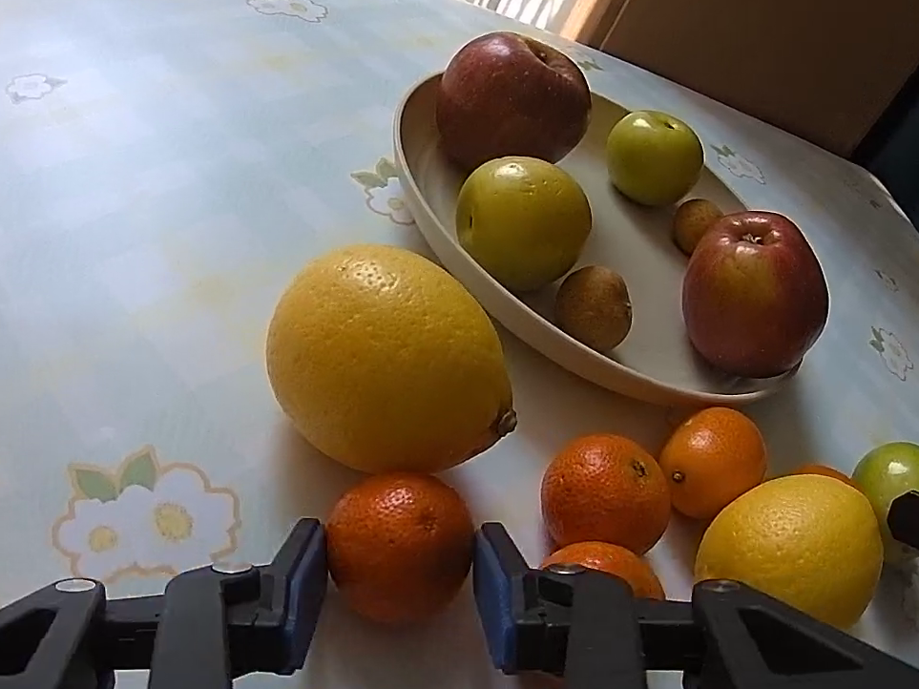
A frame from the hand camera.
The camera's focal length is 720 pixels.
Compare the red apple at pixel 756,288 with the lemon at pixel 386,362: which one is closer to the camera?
lemon
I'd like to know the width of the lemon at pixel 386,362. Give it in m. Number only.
0.053
